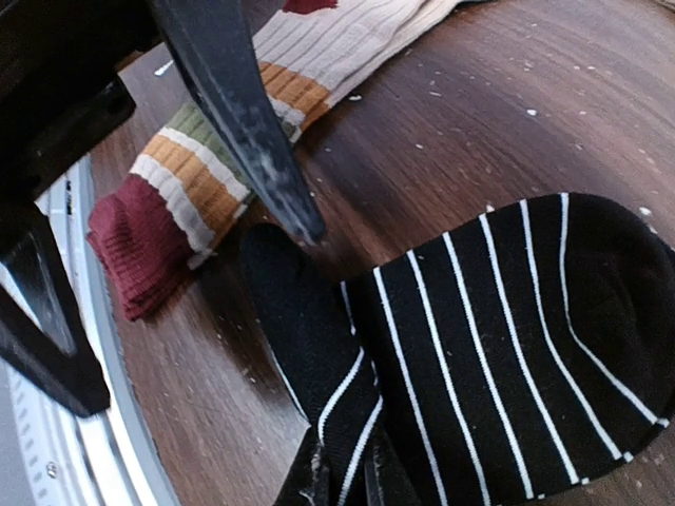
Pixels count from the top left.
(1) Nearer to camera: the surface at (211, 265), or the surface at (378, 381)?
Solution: surface at (378, 381)
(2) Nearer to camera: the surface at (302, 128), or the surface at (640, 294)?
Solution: surface at (640, 294)
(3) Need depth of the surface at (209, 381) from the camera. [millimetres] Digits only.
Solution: 121
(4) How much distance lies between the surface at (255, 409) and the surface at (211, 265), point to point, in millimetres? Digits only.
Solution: 60
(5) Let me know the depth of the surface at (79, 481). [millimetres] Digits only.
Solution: 124
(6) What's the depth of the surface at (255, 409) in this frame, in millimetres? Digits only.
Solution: 111
